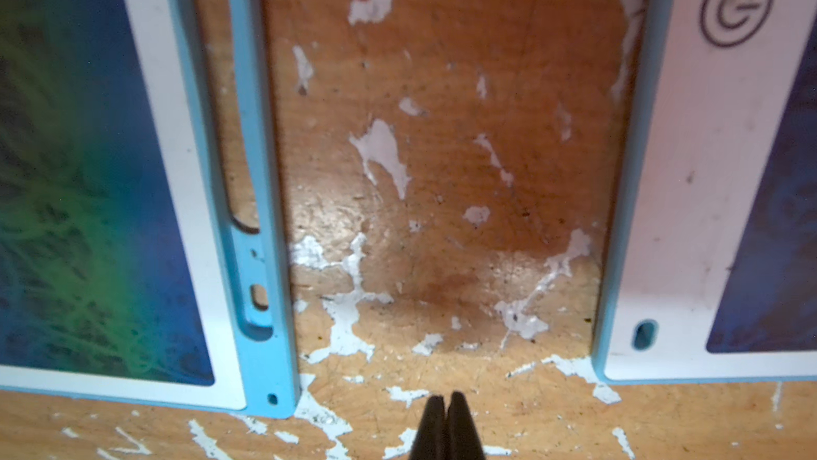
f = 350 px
From the hand's current position, the tablet at (x=781, y=257) is to the right.
Moving straight along its axis, the tool tip reaches the level of the tablet at (x=781, y=257) after 1.3 cm.
Looking through the wrist camera, the vertical separation between the gripper's forward line and the tablet at (x=781, y=257) is 4.0 cm up.
